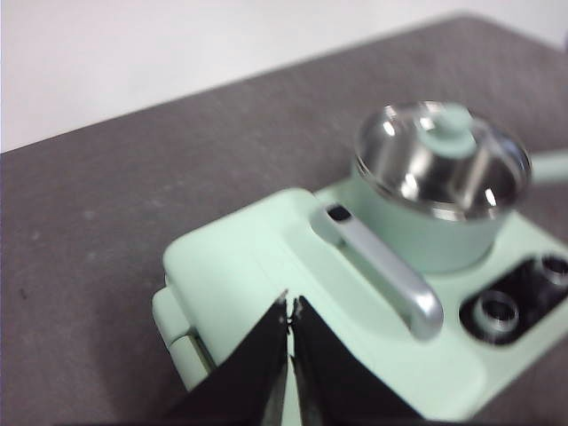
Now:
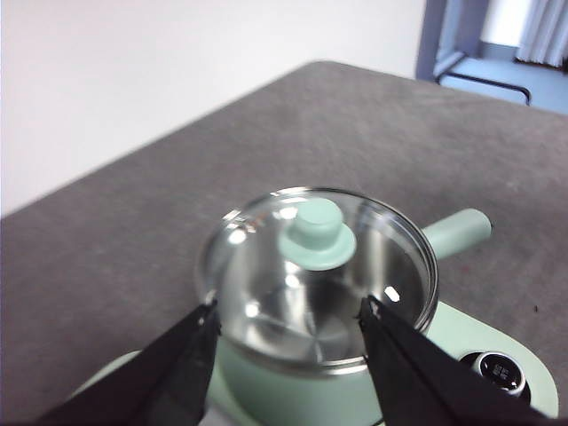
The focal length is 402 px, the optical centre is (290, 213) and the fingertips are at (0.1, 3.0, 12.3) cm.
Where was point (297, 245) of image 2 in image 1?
[433, 138]
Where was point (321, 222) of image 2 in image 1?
[455, 124]
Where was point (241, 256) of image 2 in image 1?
[387, 146]
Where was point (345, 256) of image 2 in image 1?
[465, 152]
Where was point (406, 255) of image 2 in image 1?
[507, 168]
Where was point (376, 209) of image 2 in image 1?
[494, 132]
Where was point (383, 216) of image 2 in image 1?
[498, 138]
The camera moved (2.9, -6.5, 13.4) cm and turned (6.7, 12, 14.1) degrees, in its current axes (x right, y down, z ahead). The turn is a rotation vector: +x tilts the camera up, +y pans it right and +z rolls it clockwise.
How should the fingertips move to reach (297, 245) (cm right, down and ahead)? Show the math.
In image 1: (433, 138)
Lens distortion: small
Without the rotation = (433, 138) rotated by (-6.7, -12, -14.1) degrees = (327, 167)
Parallax in y = 167 − 245 = -78 px
Pixels from centre = 167 − 213 = -46 px
Depth = (focal length × move down − pixels from centre × move ahead) / parallax = (402 × (-6.5) − (-46) × 13.4) / (-78) = (-2613 − (-616.4)) / (-78) = -1996.6 / (-78) = 25.6 cm
Right of the camera = (x − centre x) × depth / focal length = (297 − 290) × 25.6 / 402 = 0.4 cm
Down from the camera = (y − centre y) × depth / focal length = (245 − 213) × 25.6 / 402 = 2.0 cm
Offset = (right, down, depth) − fingertips = (0.4, 2.0, 25.6) − (0.1, 3.0, 12.3) = (0.3, -1.0, 13.3) cm
Would closing now pinch that exact spot? no
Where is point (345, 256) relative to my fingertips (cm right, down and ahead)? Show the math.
In image 1: (465, 152)
Lens distortion: small
Without the rotation = (465, 152) rotated by (-6.7, -12, -14.1) degrees = (358, 174)
Parallax in y = 174 − 256 = -82 px
Pixels from centre = 174 − 213 = -39 px
Depth = (focal length × move down − pixels from centre × move ahead) / parallax = (402 × (-6.5) − (-39) × 13.4) / (-82) = (-2613 − (-522.6)) / (-82) = -2090.4 / (-82) = 25.5 cm
Right of the camera = (x − centre x) × depth / focal length = (345 − 290) × 25.5 / 402 = 3.5 cm
Down from the camera = (y − centre y) × depth / focal length = (256 − 213) × 25.5 / 402 = 2.7 cm
Offset = (right, down, depth) − fingertips = (3.5, 2.7, 25.5) − (0.1, 3.0, 12.3) = (3.4, -0.3, 13.2) cm
Would closing now pinch that exact spot? no
